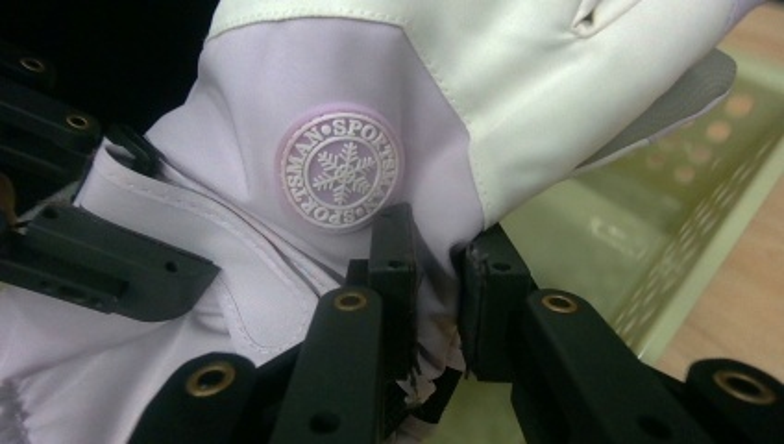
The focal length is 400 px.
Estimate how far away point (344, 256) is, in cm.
10.0
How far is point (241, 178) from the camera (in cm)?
9.0
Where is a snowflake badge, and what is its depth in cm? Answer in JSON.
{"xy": [343, 171], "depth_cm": 8.9}
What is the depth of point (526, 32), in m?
0.080
